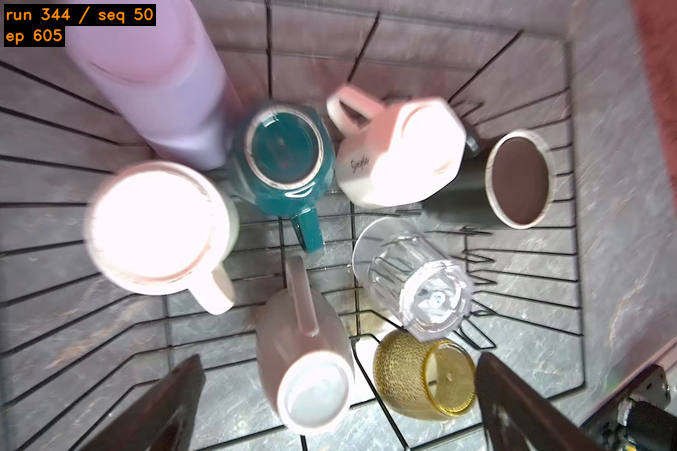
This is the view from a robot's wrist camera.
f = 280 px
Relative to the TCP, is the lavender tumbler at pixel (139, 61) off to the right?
no

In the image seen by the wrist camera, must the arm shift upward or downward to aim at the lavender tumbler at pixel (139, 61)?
up

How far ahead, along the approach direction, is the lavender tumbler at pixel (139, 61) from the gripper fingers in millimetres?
92

